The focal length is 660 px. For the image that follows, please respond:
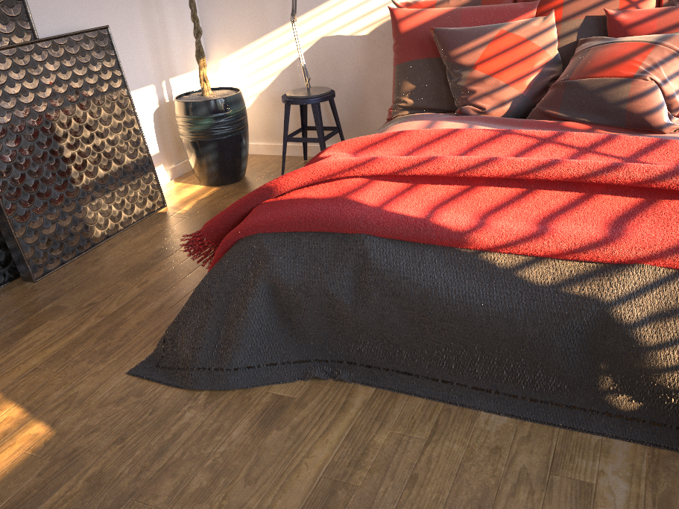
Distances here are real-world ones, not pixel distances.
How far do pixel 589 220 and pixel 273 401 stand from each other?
111 cm

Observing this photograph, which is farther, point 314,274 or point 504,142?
point 504,142

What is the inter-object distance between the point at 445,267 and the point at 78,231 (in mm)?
2146

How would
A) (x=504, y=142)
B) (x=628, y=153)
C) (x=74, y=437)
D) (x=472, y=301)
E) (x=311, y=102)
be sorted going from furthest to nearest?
(x=311, y=102), (x=504, y=142), (x=628, y=153), (x=74, y=437), (x=472, y=301)

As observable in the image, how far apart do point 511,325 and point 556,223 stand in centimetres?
33

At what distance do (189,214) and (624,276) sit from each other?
259 cm

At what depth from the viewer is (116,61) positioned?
3615 mm

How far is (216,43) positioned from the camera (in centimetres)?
457

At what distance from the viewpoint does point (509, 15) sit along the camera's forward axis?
333cm

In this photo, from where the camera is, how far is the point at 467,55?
3127 millimetres

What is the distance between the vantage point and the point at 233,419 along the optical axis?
6.65 ft

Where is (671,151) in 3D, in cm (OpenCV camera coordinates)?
(106, -33, 214)

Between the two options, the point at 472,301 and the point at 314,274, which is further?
the point at 314,274

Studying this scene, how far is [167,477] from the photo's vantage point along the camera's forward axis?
71.5 inches

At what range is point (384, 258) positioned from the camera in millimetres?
2018

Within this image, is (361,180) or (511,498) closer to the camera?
(511,498)

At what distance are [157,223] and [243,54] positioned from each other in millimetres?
1498

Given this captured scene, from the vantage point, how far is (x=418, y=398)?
6.72 ft

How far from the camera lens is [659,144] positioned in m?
2.18

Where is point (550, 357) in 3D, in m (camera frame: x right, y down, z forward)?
(0.59, 0.29, 1.85)

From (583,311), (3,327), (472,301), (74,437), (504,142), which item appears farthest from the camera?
(3,327)

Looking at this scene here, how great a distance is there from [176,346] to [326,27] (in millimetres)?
2611

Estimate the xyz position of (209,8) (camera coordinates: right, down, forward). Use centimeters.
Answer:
(-87, -164, 448)
